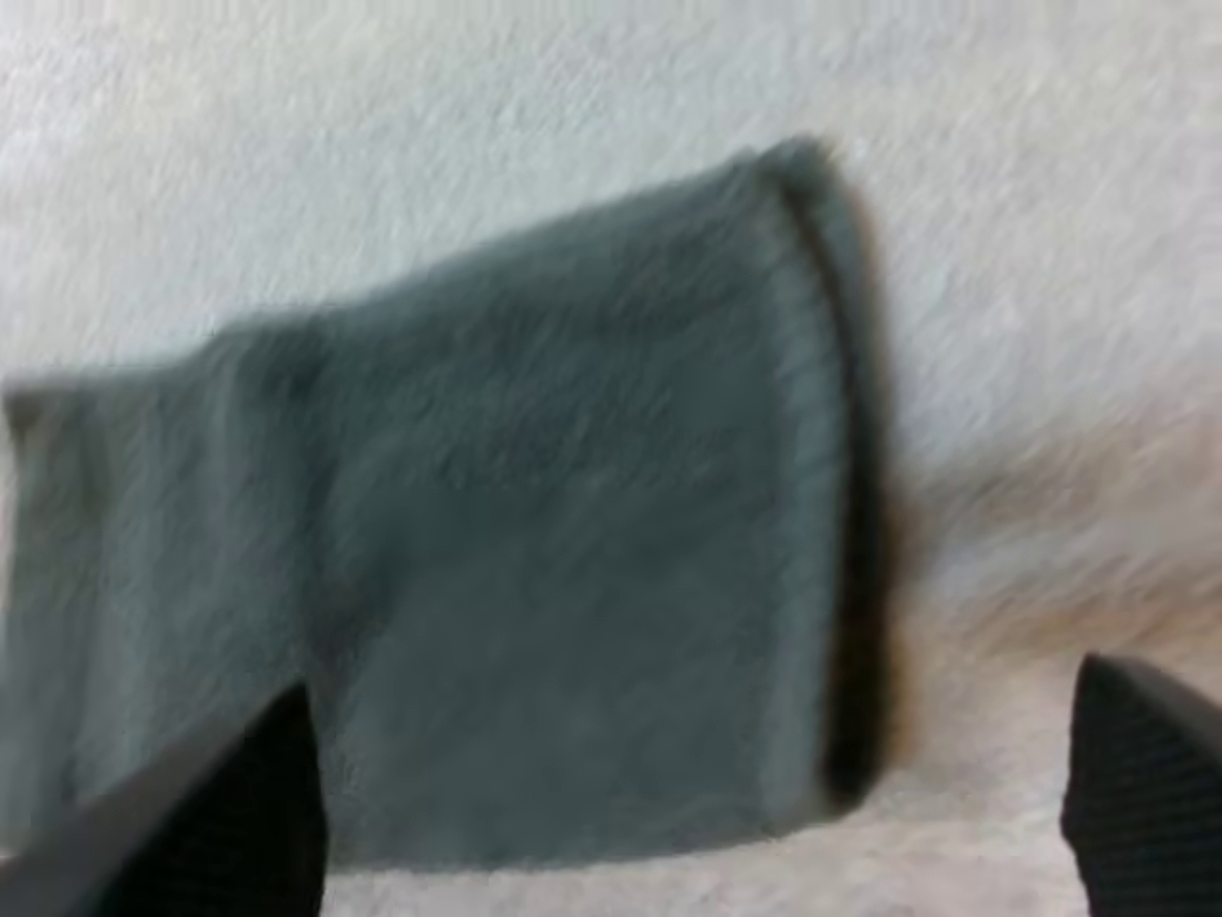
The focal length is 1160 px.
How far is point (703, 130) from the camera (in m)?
0.28
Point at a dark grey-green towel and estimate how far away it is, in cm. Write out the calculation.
Location: (527, 497)
Endpoints: (420, 278), (447, 866)
Size in pixels = √((447 - 420)² + (866 - 278)²) = 589 px
True size ≈ 15.4 cm
Distance from the camera = focal length × true size / size in pixels = 1160 × 15.4 / 589 = 30.3 cm
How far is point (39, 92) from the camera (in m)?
0.41
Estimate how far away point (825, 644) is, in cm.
25.3
